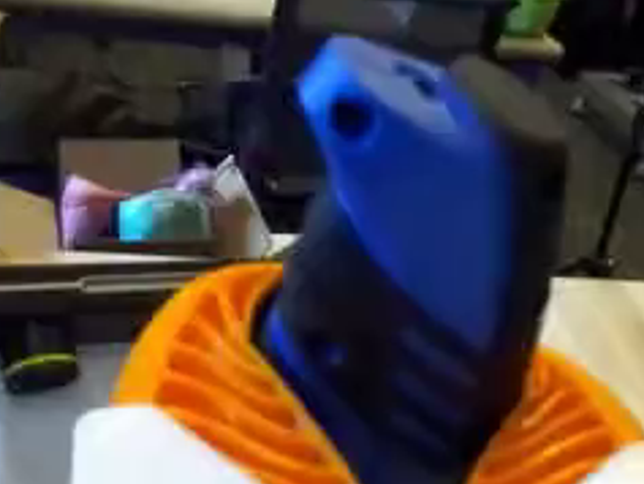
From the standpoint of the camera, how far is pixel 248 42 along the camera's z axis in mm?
2243

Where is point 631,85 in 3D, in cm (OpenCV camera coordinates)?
(141.9, -71.7, 447.9)

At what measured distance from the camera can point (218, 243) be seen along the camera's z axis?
109.7cm

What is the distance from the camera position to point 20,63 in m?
2.214

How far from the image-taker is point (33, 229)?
1.135 metres

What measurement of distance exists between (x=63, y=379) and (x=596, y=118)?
422.5 cm

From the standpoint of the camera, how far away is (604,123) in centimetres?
419.5

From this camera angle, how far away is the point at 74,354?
287mm

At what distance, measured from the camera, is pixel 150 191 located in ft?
3.731

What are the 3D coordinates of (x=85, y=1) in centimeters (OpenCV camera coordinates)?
(-49.2, -50.4, 215.2)

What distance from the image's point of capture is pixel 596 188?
11.987ft

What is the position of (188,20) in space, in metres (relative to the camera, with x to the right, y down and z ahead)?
(-0.284, -0.479, 2.199)

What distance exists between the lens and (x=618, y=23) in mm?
4829
